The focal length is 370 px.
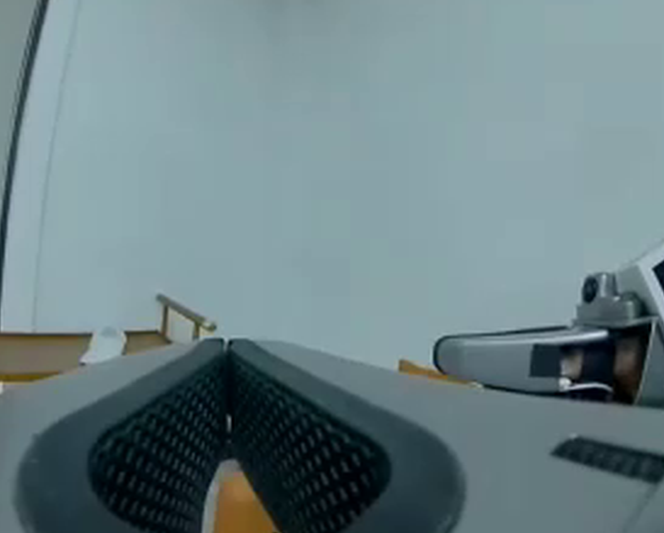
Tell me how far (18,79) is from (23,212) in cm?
50.1

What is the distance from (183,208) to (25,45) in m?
0.846

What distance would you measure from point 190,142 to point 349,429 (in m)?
1.351

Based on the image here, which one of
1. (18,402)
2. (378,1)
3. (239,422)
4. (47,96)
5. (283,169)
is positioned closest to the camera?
(18,402)

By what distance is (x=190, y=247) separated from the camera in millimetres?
1309

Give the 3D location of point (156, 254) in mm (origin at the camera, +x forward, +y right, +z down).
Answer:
(1208, -610, -22)

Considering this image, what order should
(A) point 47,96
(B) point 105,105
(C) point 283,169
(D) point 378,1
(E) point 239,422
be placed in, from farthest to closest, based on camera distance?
(C) point 283,169, (D) point 378,1, (B) point 105,105, (A) point 47,96, (E) point 239,422

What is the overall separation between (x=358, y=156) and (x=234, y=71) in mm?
625

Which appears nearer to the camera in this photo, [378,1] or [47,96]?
[47,96]

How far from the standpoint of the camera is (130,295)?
1.159 m

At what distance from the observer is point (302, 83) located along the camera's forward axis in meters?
1.444

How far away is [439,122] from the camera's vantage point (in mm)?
1156

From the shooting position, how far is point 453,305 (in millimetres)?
1192

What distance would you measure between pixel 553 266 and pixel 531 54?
603 millimetres

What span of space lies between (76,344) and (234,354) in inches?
44.21

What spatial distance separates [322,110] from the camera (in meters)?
1.417

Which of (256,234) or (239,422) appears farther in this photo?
(256,234)

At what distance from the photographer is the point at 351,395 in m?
0.085

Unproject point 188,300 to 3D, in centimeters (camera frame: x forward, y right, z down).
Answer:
(134.4, -53.2, 14.7)

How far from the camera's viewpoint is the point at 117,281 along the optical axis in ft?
3.647

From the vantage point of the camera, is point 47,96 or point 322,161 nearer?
point 47,96

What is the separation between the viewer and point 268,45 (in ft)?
4.706

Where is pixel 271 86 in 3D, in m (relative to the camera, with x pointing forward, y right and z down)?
(1.482, -0.247, -0.794)
